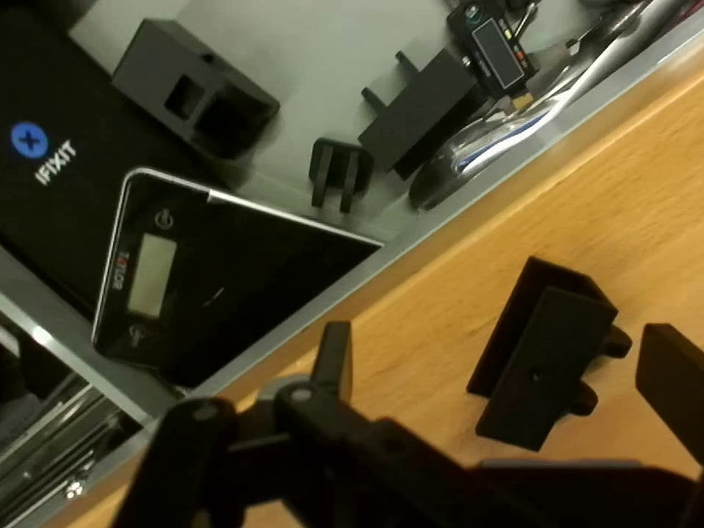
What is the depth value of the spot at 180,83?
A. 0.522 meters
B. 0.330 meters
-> B
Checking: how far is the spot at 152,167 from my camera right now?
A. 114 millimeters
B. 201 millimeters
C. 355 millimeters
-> C
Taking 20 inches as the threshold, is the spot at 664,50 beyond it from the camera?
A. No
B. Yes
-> A
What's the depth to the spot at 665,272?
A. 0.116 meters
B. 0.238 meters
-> B
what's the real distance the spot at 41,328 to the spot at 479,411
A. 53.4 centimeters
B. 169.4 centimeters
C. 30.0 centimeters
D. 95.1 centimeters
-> C
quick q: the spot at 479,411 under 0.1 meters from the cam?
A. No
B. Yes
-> A
